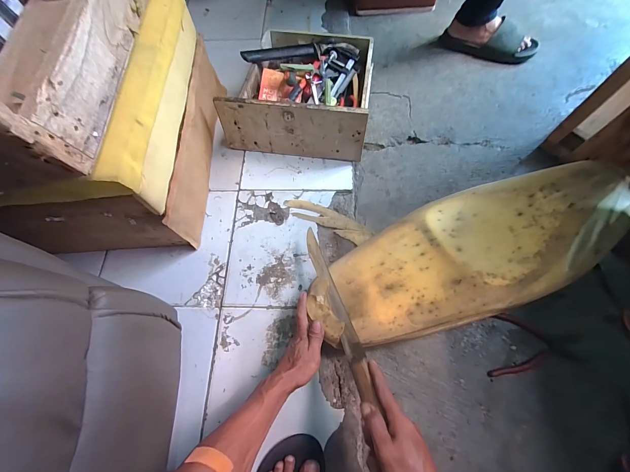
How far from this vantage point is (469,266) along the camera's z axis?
1.702 feet

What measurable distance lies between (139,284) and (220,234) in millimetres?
204

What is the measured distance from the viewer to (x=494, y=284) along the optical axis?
496 mm

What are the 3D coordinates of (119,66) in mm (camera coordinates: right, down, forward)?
(-307, -266, 449)

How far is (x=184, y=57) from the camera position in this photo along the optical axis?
0.621 meters

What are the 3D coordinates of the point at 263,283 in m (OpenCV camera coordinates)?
(-0.115, 0.107, 0.639)

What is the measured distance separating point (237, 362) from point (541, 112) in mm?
998

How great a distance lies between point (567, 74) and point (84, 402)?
4.270 ft

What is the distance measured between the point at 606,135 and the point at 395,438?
745 mm

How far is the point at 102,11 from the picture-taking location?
0.426 metres

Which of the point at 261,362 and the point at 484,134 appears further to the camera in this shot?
the point at 484,134

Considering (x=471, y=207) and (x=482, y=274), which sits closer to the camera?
(x=482, y=274)

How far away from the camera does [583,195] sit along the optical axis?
20.97 inches

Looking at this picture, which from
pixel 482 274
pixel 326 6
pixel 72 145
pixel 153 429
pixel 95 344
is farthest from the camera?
pixel 326 6

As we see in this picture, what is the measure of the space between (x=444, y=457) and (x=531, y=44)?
108.6 centimetres

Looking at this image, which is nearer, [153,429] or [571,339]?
[153,429]

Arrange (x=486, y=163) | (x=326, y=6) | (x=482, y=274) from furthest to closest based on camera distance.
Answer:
(x=326, y=6), (x=486, y=163), (x=482, y=274)

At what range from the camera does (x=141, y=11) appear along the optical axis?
1.626 ft

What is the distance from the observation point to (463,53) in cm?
89.4

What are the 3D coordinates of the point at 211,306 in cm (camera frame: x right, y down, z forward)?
(-22.7, 15.4, 62.7)

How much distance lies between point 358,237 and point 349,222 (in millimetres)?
43

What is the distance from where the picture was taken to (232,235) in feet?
2.256

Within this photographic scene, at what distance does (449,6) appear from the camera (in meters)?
0.975
